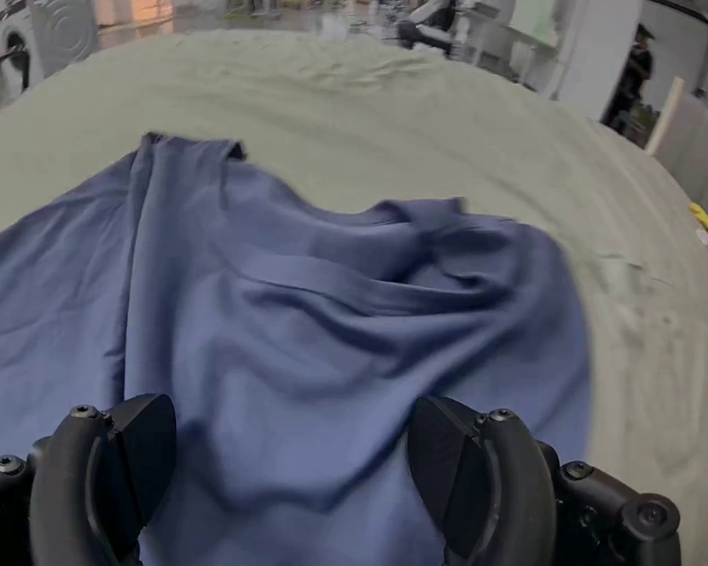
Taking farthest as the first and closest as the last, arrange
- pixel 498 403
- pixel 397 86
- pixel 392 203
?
pixel 397 86 > pixel 392 203 > pixel 498 403

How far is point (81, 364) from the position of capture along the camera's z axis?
4.47 inches

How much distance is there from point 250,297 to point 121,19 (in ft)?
25.17

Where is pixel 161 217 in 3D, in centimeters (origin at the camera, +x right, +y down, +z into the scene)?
(-11.8, -4.0, 16.4)

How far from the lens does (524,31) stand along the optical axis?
2655 mm

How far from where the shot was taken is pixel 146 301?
13.5cm

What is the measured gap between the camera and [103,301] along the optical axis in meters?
0.14

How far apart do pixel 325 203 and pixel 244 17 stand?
569.3cm

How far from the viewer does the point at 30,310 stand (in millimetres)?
118

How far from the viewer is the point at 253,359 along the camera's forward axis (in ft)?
0.46

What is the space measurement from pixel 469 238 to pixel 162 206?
197 millimetres

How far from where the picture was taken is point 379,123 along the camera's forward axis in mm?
298

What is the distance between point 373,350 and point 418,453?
0.05m

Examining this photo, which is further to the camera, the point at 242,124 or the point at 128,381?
the point at 242,124

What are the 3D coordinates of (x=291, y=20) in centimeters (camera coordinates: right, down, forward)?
(-78.6, -417.0, 371.6)

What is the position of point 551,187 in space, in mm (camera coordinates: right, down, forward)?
(230, -100, 304)

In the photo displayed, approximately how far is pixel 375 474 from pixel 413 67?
66.3cm

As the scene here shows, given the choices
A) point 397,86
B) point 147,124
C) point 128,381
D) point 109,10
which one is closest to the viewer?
point 128,381

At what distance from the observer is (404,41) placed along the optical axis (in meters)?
2.93

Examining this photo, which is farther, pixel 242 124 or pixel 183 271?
pixel 242 124

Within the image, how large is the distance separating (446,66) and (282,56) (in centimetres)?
41.0

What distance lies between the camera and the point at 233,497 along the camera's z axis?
4.10 inches

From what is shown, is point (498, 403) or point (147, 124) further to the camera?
point (147, 124)
